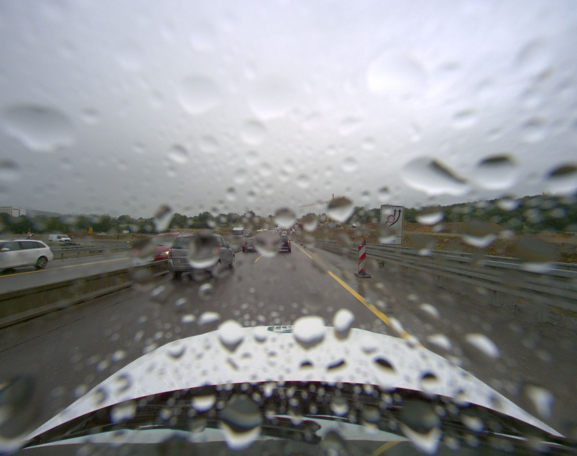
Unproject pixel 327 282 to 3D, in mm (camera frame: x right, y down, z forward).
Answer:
(1462, 2059, 9175)

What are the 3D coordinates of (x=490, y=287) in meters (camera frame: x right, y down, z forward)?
(4.43, 1.29, 5.36)

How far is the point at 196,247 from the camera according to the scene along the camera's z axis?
7903 mm

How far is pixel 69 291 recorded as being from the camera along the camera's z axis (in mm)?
5230

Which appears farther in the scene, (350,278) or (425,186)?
(425,186)

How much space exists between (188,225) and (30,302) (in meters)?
4.09

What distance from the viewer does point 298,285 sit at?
725 centimetres

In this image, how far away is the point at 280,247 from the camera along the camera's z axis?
2185 centimetres

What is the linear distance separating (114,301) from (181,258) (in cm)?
211

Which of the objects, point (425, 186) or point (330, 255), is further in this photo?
point (425, 186)

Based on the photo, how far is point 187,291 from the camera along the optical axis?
770 cm

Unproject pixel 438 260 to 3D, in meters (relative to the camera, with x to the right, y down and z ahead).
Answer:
(4.48, 0.96, 7.29)

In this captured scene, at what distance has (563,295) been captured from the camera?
13.0ft

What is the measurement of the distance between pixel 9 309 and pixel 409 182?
45.8 ft

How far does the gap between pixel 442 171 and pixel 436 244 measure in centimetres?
1016

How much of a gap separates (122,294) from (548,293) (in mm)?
9532

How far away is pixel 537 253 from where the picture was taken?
40.1 ft

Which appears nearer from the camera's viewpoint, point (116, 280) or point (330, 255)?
point (116, 280)

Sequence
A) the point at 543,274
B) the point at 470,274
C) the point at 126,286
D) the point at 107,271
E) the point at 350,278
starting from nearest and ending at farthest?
the point at 543,274 → the point at 470,274 → the point at 107,271 → the point at 126,286 → the point at 350,278

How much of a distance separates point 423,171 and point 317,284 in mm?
8487

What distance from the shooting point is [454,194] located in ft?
37.9

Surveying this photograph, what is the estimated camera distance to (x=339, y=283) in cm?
911

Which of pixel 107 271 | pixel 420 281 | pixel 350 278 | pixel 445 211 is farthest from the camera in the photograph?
pixel 445 211
